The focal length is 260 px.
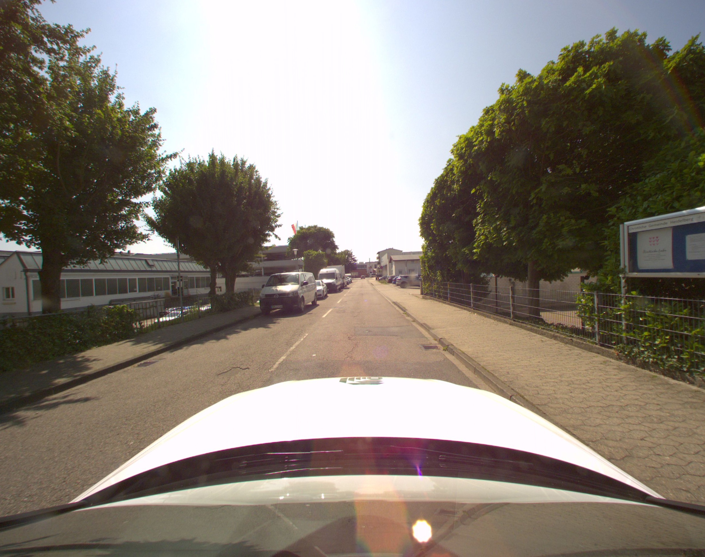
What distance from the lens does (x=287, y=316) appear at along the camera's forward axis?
11004 millimetres

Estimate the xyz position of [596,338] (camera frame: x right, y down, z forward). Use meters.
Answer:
(3.96, 1.01, 4.36)

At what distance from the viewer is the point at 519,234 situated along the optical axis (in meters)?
6.37

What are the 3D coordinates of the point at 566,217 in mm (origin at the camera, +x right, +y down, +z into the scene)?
(4949, -1389, 6230)

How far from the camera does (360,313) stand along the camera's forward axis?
1107cm

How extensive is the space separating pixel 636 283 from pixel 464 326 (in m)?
3.65

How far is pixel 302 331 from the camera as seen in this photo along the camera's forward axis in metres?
7.63

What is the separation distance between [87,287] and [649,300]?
42987 millimetres

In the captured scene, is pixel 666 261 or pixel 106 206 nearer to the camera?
pixel 666 261

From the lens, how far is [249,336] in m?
7.35

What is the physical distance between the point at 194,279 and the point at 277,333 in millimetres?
45302

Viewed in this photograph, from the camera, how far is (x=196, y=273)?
4549cm

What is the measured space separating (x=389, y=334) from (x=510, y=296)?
3.33 metres

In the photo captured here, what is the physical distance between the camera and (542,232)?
584 cm

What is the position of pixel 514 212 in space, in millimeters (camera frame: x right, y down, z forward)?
(3981, -1624, 6672)

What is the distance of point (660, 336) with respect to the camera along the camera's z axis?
3449 mm

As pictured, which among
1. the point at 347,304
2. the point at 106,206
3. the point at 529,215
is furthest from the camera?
the point at 347,304

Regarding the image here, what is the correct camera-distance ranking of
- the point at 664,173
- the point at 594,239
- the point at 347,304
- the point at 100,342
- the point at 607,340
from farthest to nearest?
1. the point at 347,304
2. the point at 100,342
3. the point at 594,239
4. the point at 607,340
5. the point at 664,173

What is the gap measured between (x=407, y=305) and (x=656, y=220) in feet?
32.4

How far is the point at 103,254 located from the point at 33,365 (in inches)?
158

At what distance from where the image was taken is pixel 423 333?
23.0 ft

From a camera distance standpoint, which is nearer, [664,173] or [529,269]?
[664,173]

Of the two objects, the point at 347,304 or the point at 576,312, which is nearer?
the point at 576,312
